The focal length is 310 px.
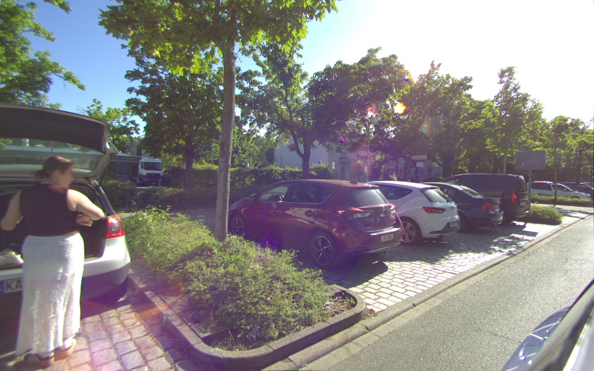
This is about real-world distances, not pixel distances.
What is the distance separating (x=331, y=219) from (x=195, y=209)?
7.78 m

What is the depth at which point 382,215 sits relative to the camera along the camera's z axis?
5.22 metres

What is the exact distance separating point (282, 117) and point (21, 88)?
1070cm

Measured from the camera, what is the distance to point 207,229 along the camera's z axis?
25.8 ft

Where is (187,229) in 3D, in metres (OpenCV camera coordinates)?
(-1.98, 0.86, 5.79)

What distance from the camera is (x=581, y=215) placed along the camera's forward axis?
14241 mm

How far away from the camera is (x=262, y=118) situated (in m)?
19.4

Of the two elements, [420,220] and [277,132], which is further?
[277,132]

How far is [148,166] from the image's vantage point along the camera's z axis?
41958 mm

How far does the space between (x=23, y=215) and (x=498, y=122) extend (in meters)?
15.9

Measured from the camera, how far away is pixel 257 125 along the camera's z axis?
2059cm

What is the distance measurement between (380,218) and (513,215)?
8243mm

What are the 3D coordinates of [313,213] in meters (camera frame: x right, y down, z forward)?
(0.36, 0.53, 5.37)

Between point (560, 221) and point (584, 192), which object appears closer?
point (560, 221)

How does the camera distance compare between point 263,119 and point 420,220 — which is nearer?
point 420,220

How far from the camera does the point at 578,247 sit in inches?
289

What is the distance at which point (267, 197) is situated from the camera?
6.55 m

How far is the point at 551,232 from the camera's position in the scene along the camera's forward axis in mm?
9295

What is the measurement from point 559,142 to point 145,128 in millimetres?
26165

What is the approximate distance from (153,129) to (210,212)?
19.6 ft

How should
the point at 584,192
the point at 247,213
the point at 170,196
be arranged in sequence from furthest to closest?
the point at 584,192, the point at 170,196, the point at 247,213

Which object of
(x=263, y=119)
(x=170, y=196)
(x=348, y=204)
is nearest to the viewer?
(x=348, y=204)

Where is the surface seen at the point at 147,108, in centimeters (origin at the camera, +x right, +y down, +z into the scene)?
(-664, -324, 1401)
